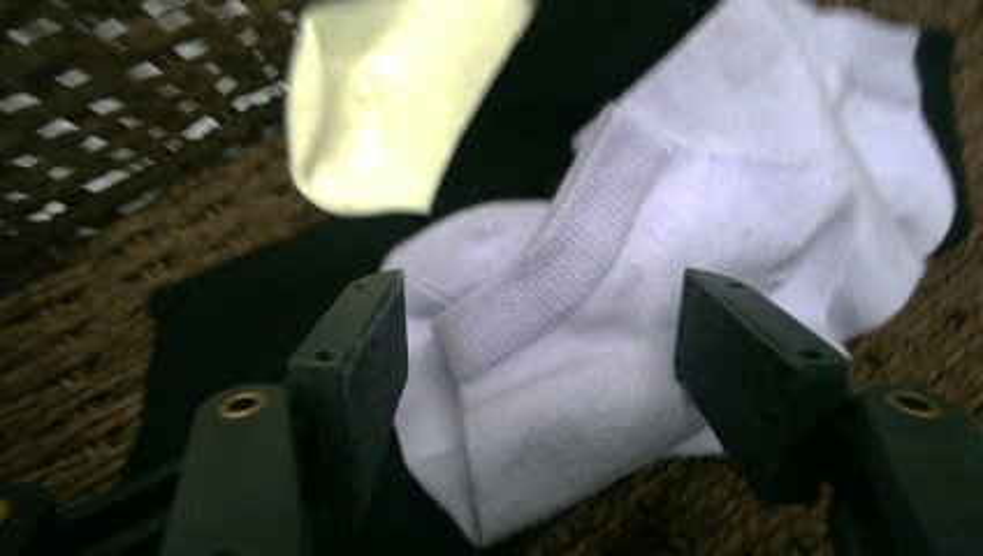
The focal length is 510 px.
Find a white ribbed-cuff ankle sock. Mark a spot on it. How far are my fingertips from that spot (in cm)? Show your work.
Where the fingertips would meet: at (534, 311), depth ≈ 11.4 cm
White ribbed-cuff ankle sock: at (650, 265), depth ≈ 10.4 cm
Forward = object depth − fingertip depth = 10.4 − 11.4 = -1.0 cm
Right of the fingertips ≈ 2.3 cm
Down from the fingertips ≈ -1.0 cm
Distance = √(forward² + right² + down²) = √((-1.0)² + 2.3² + (-1.0)²) = 2.7 cm
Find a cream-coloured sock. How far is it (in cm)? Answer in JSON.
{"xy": [383, 105], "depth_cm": 15.5}
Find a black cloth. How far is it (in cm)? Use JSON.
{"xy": [235, 325], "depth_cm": 13.6}
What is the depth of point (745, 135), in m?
0.115
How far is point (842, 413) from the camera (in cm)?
6.5
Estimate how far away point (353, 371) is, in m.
0.071
